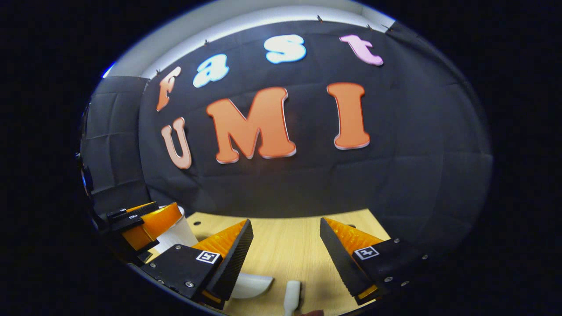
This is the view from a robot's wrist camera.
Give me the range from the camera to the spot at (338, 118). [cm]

That's 44.2 cm.

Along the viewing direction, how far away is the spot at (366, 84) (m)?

Roughly 0.361 m.

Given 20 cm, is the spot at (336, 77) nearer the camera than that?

no

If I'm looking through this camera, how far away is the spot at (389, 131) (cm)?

41.7 cm from the camera.

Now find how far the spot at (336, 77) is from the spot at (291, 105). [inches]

Just about 8.3 in.

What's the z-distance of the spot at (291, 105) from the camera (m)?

Roughly 0.452 m from the viewpoint.

